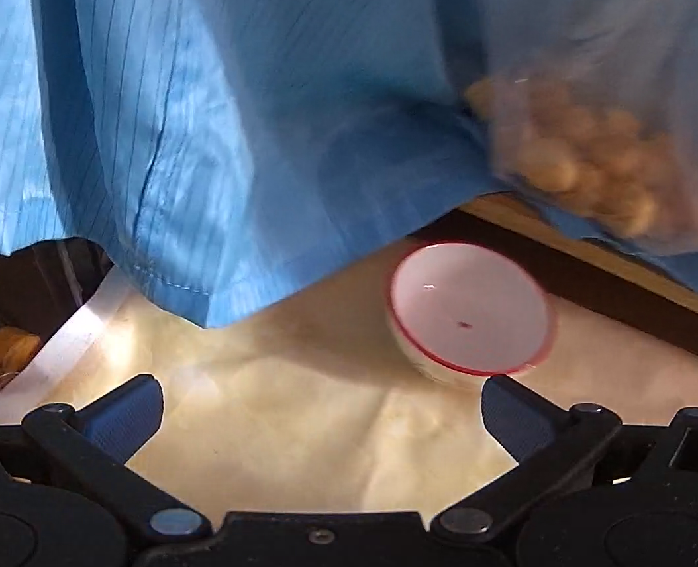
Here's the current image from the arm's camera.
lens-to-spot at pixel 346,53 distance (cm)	21.9
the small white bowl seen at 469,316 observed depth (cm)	26.5
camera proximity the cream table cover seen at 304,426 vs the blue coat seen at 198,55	blue coat
